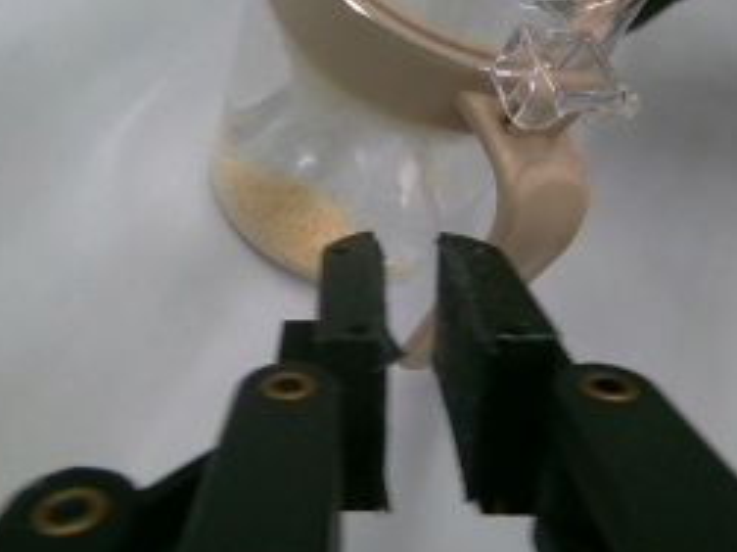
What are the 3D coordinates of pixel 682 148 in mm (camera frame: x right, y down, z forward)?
(136, -56, 282)

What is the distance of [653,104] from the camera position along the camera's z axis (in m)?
0.289

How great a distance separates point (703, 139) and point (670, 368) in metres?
0.122

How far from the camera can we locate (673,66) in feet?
1.009

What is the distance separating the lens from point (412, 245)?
198 millimetres

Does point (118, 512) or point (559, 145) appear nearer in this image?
point (118, 512)

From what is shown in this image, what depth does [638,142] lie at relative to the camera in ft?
0.898

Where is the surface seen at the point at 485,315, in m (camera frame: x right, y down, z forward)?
(0.015, 0.005, 0.083)

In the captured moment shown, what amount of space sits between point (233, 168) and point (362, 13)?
10.3cm

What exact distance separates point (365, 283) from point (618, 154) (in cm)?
20.7

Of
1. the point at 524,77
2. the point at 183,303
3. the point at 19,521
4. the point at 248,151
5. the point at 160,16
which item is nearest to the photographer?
the point at 19,521

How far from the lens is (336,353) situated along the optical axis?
0.080 metres

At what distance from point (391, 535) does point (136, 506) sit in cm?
11.9

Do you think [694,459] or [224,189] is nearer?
[694,459]

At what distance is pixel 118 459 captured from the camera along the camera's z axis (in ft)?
0.498

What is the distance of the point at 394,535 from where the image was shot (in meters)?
0.166

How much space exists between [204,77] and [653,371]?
0.183 m

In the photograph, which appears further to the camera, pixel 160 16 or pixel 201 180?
pixel 160 16

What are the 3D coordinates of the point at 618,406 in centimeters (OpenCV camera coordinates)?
(2.7, 1.4, 7.1)

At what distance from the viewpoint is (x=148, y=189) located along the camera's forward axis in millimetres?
187

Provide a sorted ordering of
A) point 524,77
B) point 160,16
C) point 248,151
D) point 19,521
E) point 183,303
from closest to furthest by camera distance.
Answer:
point 19,521
point 524,77
point 183,303
point 248,151
point 160,16

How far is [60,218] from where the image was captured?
17.4 cm

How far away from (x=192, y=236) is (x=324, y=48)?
0.296 feet
